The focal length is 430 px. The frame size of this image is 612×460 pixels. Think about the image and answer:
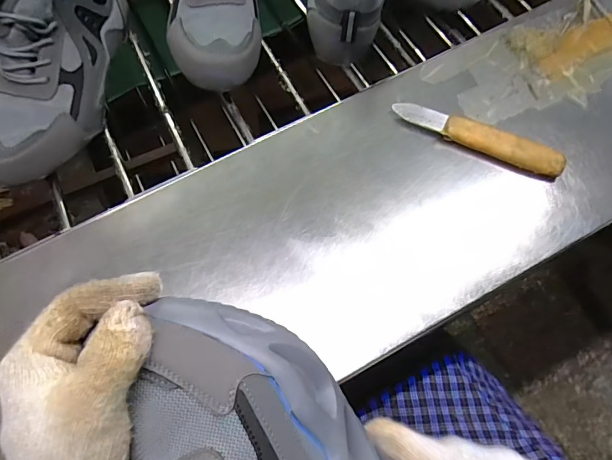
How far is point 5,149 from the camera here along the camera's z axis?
40.1 cm

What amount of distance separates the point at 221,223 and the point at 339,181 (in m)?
0.117

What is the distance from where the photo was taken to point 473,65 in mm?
449

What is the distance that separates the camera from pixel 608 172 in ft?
1.319

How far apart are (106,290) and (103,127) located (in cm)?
29.0

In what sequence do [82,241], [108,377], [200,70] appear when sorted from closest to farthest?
[108,377] → [82,241] → [200,70]

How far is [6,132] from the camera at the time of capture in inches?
16.13

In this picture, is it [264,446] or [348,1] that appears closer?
[264,446]

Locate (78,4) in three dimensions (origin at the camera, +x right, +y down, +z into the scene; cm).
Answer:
(-23.7, -23.5, 44.4)

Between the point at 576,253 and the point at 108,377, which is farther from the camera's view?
the point at 576,253

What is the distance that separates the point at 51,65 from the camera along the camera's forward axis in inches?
16.89

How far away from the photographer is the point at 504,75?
44.4 centimetres

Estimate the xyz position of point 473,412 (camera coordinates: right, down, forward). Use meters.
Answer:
(0.174, 0.189, 0.442)

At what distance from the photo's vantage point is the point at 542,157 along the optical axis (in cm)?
38.7

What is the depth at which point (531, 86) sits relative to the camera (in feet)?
1.424

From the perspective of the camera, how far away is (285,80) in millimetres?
498

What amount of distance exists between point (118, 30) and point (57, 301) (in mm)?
378

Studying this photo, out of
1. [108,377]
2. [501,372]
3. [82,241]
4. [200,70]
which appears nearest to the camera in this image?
[108,377]

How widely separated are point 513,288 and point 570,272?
0.141 m

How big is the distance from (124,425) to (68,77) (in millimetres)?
369

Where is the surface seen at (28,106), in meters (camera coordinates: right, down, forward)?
(-0.275, -0.123, 0.423)

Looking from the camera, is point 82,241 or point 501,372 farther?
point 501,372

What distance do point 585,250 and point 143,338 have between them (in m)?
1.159
